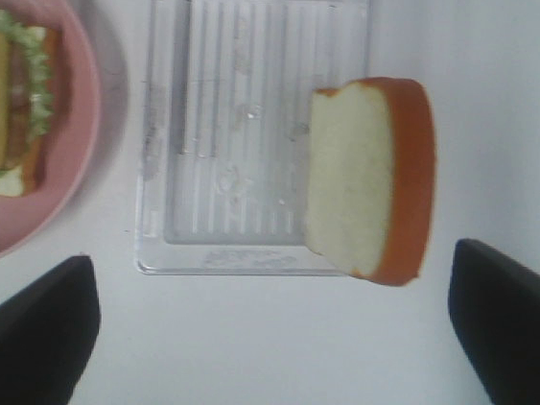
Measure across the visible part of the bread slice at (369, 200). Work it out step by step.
True size ≈ 9.6 cm
Edges: (365, 280), (376, 77)
Size in pixels = sqrt((376 - 365)^2 + (280 - 77)^2) = 203 px
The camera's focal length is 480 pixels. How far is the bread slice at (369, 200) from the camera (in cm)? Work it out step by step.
Depth = focal length * true size / size in pixels = 480 * 9.6 / 203 = 22.7 cm
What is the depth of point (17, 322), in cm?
8.6
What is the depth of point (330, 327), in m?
0.334
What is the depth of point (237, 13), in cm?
32.7
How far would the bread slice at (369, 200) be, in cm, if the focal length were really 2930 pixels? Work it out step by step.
Depth = focal length * true size / size in pixels = 2930 * 9.6 / 203 = 138.6 cm
